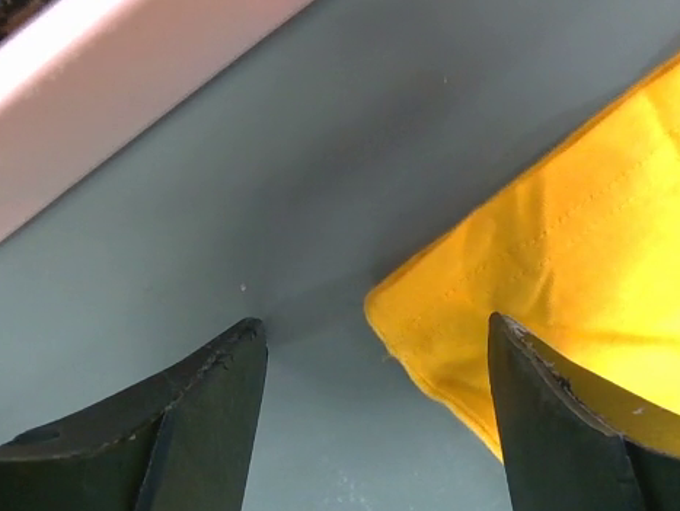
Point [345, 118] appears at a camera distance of 14.3cm.
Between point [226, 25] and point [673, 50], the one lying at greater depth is point [673, 50].
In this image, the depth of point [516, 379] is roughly 11.5cm.
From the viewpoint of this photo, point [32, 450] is 6.4cm away.
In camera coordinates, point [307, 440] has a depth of 15.8cm.
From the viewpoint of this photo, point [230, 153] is 14.5cm away.
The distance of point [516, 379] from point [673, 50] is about 9.4cm.
